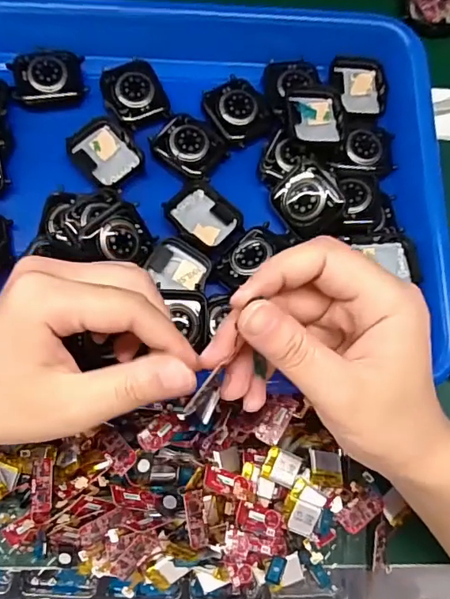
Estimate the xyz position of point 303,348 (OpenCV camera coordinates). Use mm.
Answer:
(30, 21, 197)

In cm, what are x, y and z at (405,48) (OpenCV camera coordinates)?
(11.2, -15.5, 36.6)

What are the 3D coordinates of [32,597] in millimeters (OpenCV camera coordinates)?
(-108, 168, 237)

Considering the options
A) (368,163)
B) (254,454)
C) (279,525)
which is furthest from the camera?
(368,163)

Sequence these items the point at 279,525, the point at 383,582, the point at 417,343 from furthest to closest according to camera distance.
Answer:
the point at 383,582, the point at 279,525, the point at 417,343

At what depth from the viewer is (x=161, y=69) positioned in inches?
13.65

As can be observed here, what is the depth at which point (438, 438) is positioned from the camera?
22.3 cm

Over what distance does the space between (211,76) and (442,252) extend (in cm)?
18.6

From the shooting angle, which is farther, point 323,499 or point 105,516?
point 323,499

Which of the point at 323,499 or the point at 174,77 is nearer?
the point at 323,499

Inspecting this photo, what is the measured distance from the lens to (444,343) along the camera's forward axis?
0.30m

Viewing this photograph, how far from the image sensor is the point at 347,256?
207mm

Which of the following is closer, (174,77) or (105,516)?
(105,516)

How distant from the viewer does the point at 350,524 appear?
27.0 centimetres

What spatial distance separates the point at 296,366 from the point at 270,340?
0.050 ft

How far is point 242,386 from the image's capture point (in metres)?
0.22

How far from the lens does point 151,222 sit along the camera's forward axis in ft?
1.01

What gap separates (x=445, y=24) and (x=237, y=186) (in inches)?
8.71

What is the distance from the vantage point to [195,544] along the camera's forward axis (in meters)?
0.23

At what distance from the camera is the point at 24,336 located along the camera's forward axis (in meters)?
0.18

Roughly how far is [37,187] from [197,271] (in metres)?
0.11

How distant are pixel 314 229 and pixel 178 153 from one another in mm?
97

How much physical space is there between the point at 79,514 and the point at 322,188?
0.764ft
